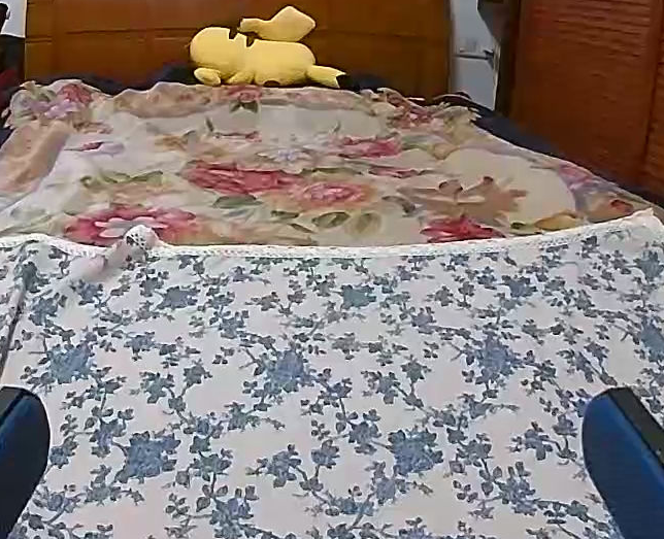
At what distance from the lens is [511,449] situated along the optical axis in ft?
1.644

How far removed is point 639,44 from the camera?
3.924 ft

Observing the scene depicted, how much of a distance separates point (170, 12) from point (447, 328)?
1487mm

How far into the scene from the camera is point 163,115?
4.938ft

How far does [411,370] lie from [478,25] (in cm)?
177.7

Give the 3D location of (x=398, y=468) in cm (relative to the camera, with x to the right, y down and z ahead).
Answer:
(5.2, 15.5, 48.0)

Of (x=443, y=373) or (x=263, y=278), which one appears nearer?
(x=443, y=373)

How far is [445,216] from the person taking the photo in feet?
3.336

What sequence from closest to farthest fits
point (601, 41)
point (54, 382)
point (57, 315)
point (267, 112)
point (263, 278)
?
point (54, 382) < point (57, 315) < point (263, 278) < point (601, 41) < point (267, 112)

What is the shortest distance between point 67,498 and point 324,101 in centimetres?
139.3

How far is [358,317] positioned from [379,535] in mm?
329

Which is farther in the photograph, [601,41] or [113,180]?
[601,41]

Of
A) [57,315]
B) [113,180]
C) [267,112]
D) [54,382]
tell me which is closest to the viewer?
[54,382]

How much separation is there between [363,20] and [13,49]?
3.575ft

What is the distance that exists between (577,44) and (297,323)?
1.158 m

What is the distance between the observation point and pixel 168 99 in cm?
157.4

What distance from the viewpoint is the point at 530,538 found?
405mm

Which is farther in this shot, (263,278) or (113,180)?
(113,180)

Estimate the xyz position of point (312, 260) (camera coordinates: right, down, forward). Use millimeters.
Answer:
(-25, -12, 844)

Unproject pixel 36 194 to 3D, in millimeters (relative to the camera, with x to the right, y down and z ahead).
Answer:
(-503, -122, 1003)

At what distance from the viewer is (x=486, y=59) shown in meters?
2.103

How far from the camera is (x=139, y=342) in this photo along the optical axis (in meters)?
0.625

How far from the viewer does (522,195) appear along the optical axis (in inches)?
42.67
